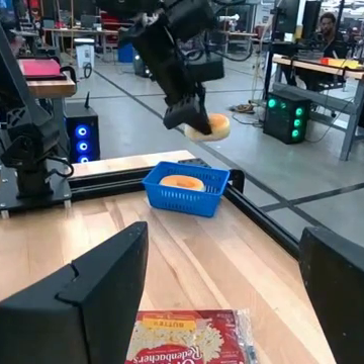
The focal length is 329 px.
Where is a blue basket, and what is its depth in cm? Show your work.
Position in the image: (185, 189)
Endpoints: (143, 180), (222, 194)
Apparent size = sqrt((222 - 143)^2 + (194 - 180)^2) = 80 px
True size ≈ 15.9 cm
Depth = focal length * true size / apparent size = 329 * 15.9 / 80 = 65.4 cm
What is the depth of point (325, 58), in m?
3.432
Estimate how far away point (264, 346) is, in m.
0.381
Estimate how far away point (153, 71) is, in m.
0.518
